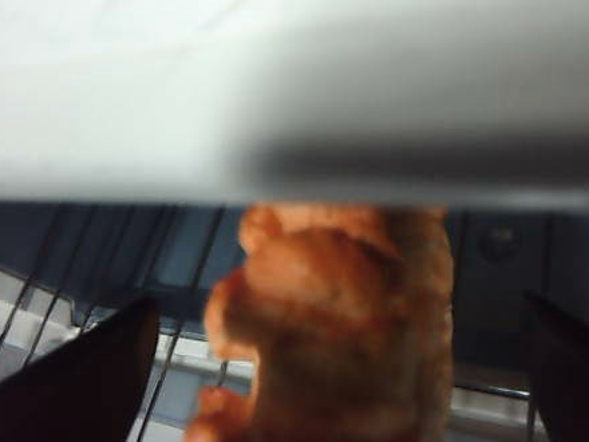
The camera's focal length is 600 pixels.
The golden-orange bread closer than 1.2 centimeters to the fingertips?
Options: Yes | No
No
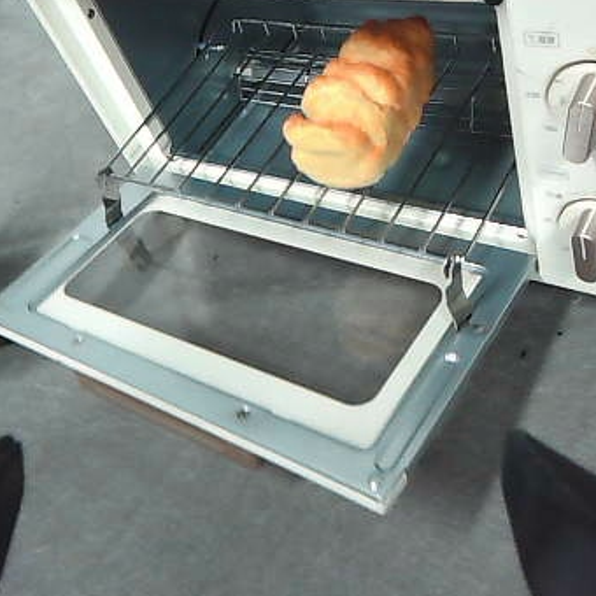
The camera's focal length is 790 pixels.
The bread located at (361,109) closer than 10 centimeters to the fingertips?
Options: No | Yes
No
